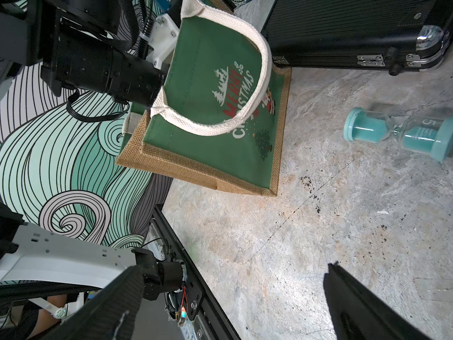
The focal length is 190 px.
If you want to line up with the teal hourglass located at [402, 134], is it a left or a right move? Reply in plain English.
Right for the teal hourglass located at [402, 134].
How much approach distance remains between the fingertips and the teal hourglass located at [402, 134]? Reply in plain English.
About 16.0 cm along the axis.
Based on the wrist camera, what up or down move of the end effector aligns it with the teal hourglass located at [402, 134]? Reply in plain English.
Approximately 2.0 cm up.
